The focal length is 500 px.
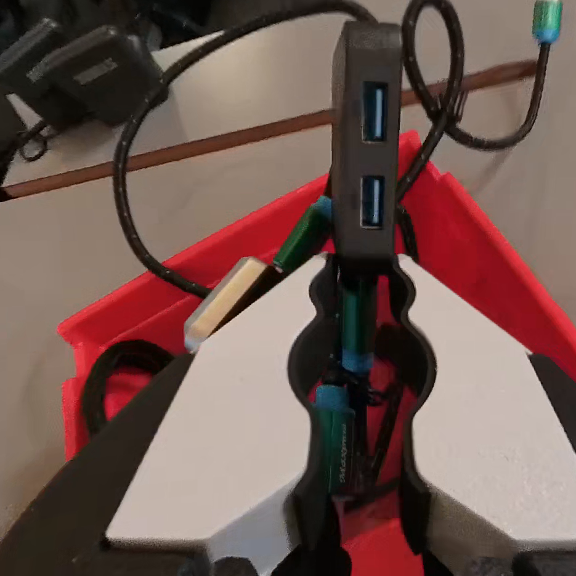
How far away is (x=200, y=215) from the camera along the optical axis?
434 millimetres

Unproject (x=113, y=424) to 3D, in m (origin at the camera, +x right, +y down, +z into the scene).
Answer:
(-0.027, 0.022, 0.086)

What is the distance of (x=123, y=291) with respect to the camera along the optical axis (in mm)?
277

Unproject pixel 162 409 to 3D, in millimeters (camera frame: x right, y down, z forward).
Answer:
(-20, 21, 88)

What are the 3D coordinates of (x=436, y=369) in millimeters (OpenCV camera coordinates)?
(28, 15, 89)

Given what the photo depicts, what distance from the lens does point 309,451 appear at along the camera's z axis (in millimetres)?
75

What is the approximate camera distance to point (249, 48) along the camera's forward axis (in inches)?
20.67

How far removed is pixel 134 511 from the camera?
0.071 metres

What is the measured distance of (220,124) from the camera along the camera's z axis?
19.06 inches

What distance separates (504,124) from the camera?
0.351m

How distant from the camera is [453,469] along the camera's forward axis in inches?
2.73

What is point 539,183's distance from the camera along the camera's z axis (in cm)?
31.6
